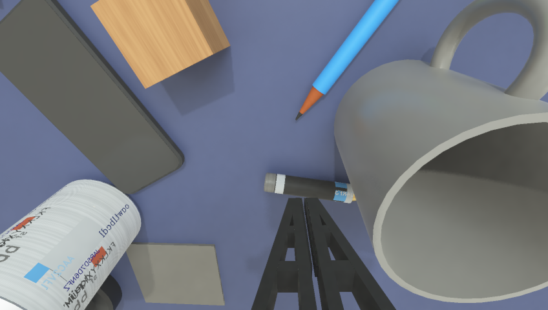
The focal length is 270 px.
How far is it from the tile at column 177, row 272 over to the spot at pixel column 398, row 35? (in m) 0.288
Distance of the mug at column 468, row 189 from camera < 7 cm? Nope.
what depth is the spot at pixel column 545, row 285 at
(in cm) 11.0
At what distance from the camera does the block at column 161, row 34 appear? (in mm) 133
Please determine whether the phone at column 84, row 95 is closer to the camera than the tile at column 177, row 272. Yep.
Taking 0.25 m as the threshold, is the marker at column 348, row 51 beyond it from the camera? Nope.
